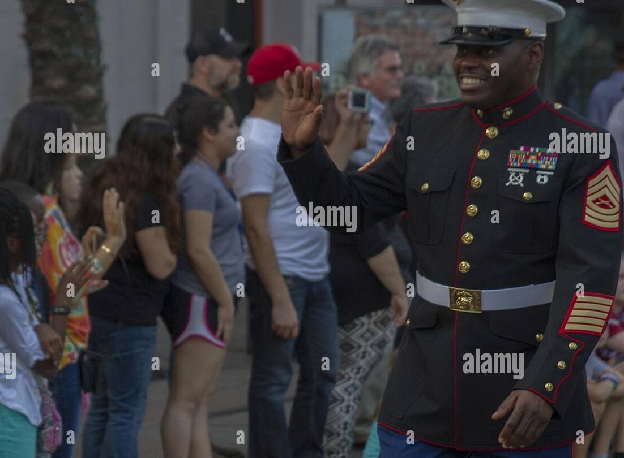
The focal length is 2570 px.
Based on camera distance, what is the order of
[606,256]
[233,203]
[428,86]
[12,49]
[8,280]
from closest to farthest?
[606,256] → [8,280] → [233,203] → [428,86] → [12,49]

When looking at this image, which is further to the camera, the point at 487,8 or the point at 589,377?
the point at 589,377

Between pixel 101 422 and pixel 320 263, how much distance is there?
4.94ft

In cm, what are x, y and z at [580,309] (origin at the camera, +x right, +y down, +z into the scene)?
(68, 20, 649)

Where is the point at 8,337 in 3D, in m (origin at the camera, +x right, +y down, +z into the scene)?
(-1.01, 0.36, 8.57)

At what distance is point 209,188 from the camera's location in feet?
35.2

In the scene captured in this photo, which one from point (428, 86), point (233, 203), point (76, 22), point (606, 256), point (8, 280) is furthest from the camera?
point (76, 22)

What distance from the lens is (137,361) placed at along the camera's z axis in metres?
10.3

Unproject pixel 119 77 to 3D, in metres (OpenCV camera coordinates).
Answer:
(-1.77, -1.39, 23.71)

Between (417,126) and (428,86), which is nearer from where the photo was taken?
(417,126)

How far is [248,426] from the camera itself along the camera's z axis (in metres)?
11.8

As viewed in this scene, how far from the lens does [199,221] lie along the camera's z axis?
1064cm

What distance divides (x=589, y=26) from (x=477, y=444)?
14880 mm

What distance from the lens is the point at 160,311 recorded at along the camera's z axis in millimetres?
10705

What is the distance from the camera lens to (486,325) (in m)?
6.78

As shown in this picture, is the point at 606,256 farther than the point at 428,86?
No

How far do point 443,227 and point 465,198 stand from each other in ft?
0.32

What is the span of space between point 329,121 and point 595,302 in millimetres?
5324

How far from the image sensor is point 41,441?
8.79 m

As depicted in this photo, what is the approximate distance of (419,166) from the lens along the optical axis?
709 cm

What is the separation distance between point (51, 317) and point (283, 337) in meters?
2.37

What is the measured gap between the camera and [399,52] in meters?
16.7

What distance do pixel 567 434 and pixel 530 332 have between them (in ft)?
0.94
